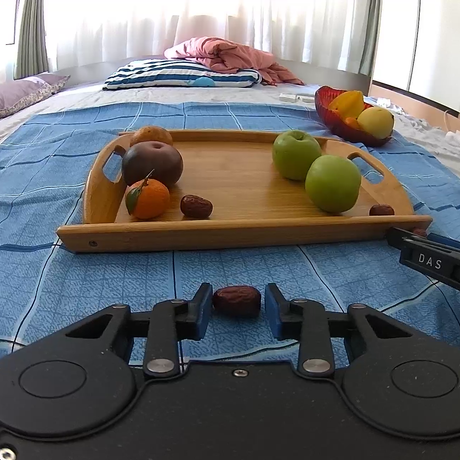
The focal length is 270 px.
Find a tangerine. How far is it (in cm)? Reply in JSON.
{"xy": [149, 198], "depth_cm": 21.7}
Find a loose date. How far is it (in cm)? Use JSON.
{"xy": [237, 300], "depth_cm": 15.2}
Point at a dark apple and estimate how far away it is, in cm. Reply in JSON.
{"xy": [152, 162], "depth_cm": 24.3}
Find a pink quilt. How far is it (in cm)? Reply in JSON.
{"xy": [227, 53], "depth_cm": 99.8}
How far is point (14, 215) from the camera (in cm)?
21.8
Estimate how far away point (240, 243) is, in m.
0.217
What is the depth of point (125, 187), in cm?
27.2
